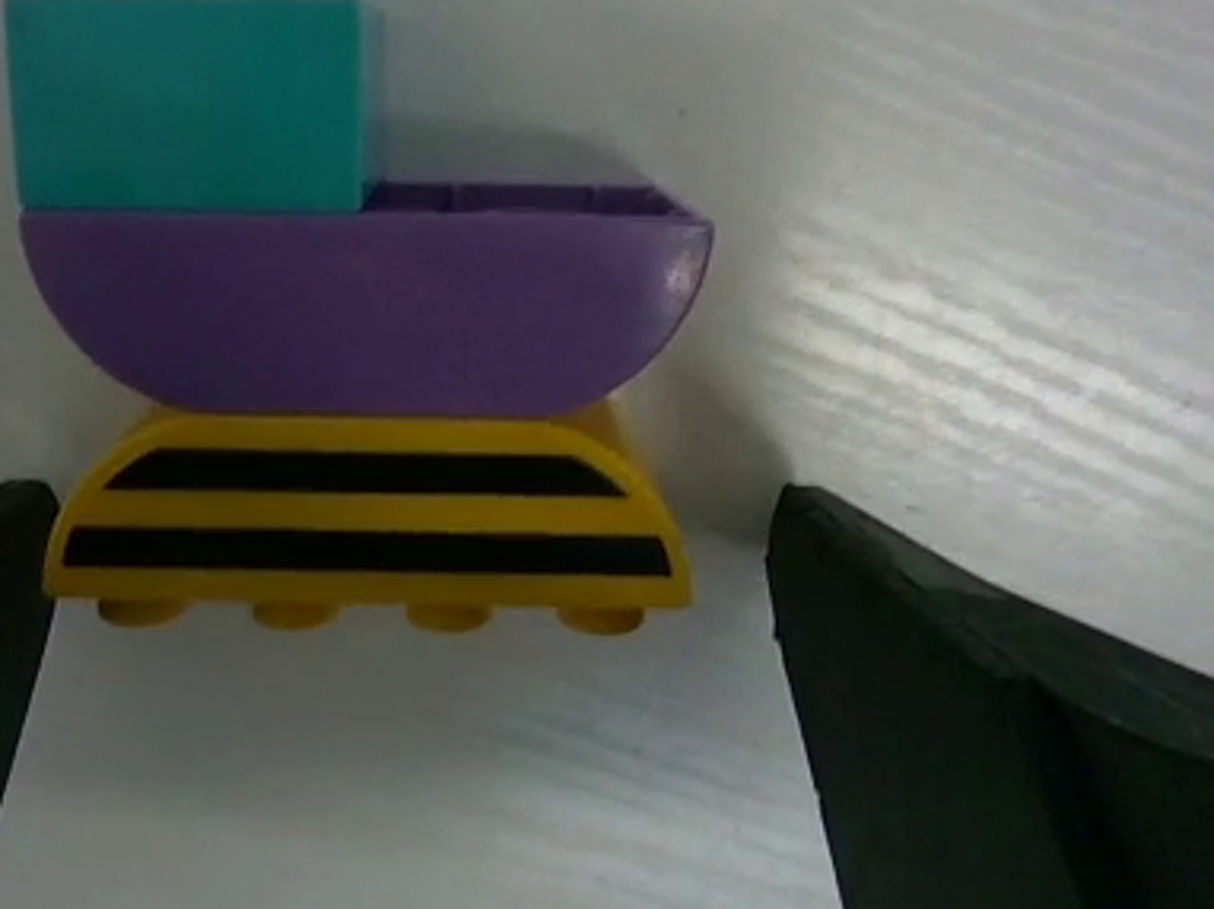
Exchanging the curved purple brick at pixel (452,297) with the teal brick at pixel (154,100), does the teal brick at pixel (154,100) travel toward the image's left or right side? right
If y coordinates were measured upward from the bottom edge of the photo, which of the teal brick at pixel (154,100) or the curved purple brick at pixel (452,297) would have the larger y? the teal brick
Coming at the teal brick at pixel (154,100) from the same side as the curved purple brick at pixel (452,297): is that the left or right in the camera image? right
